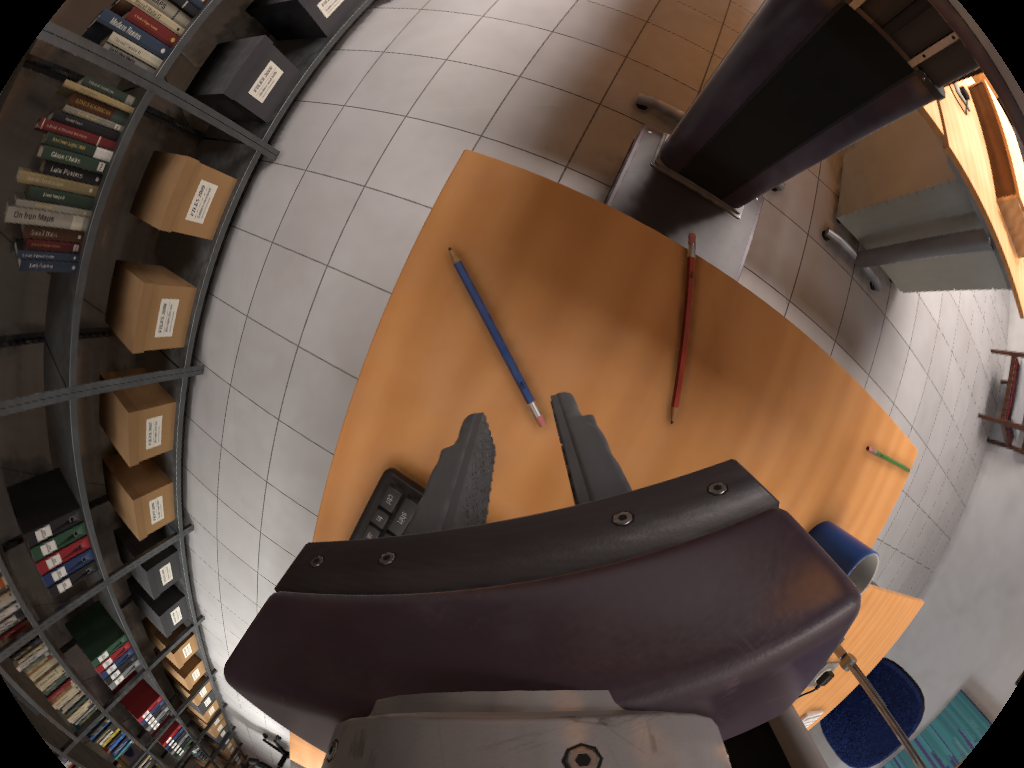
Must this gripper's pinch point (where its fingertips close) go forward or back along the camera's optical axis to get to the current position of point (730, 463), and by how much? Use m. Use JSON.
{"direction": "back", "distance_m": 0.117}

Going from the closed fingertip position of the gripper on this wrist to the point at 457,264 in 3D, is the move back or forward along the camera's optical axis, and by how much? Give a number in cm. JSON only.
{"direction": "forward", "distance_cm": 10.3}

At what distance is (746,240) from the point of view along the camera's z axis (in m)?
0.731

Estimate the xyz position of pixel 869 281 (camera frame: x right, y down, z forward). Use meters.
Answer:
(1.522, -0.436, 0.912)

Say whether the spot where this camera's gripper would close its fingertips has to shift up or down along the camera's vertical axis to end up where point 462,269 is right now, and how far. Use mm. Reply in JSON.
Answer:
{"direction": "up", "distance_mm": 118}

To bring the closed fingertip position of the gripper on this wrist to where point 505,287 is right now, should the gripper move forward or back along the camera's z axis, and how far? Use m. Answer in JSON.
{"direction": "forward", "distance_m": 0.110}

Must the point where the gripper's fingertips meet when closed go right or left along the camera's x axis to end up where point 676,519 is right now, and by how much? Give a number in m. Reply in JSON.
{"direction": "right", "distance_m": 0.025}

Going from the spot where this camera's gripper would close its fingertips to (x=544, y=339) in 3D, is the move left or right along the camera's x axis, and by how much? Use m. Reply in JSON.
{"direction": "right", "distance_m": 0.022}

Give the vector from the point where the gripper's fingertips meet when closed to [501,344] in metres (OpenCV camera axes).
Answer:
(-0.014, -0.054, 0.110)

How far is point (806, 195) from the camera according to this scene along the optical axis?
2.938 ft

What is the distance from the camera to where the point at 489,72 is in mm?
917

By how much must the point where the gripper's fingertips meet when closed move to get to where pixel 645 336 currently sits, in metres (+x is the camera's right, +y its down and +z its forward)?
(0.111, -0.062, 0.109)

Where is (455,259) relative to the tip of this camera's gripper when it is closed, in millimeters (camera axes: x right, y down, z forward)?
(-54, -127, 103)

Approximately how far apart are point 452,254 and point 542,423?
165 millimetres

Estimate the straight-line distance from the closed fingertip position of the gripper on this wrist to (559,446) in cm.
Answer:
13.6

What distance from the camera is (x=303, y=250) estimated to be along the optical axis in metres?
1.044

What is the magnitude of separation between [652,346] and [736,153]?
1.928 ft

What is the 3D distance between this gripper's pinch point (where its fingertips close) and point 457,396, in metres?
0.137

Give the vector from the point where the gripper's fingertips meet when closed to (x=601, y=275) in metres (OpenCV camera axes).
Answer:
(0.071, -0.114, 0.104)
